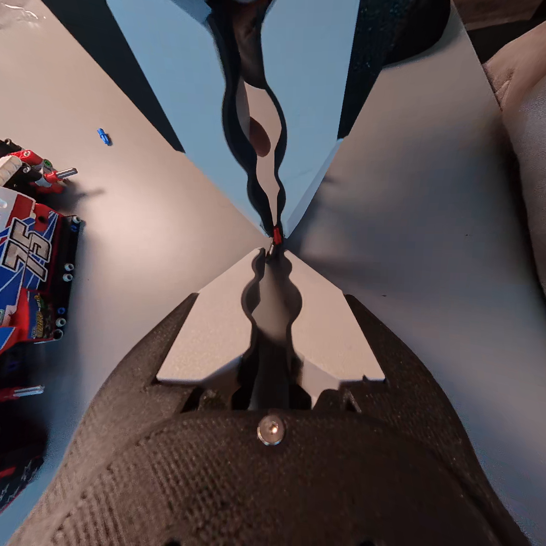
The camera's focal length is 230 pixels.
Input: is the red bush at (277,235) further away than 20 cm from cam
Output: No.
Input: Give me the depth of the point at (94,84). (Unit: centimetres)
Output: 23.2 cm.
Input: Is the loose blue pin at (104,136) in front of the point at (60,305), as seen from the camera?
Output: No.
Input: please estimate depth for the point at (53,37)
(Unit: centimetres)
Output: 26.4 cm.
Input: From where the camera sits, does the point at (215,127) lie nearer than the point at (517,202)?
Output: Yes.
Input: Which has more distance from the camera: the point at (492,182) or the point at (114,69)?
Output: The point at (492,182).
